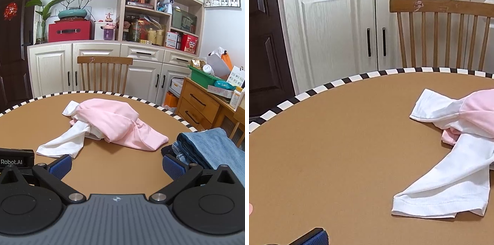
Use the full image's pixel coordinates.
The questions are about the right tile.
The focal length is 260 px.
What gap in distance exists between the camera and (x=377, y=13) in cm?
112.5

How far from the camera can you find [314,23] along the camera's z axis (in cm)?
116.4

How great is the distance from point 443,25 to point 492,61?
0.335 meters

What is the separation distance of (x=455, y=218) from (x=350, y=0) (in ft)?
3.489

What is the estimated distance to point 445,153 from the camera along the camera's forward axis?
0.389m

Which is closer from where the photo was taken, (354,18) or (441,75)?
(441,75)

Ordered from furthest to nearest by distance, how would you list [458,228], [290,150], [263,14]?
[263,14] → [290,150] → [458,228]

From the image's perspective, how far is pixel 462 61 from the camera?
1.122 meters

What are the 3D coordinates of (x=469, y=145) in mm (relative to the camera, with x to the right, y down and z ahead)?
(134, 30, 348)

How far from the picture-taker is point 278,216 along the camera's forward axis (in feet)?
1.050

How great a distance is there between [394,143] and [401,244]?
0.179 metres

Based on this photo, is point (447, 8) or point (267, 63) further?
point (267, 63)

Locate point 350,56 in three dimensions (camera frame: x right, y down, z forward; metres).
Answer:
(-0.103, -0.315, 1.245)

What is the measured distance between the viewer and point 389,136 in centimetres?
43.7

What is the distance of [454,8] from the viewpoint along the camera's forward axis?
3.286 feet

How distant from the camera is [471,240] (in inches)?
10.37

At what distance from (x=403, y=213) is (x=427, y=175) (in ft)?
0.216

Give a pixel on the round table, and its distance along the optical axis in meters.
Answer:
(340, 148), 0.423 meters
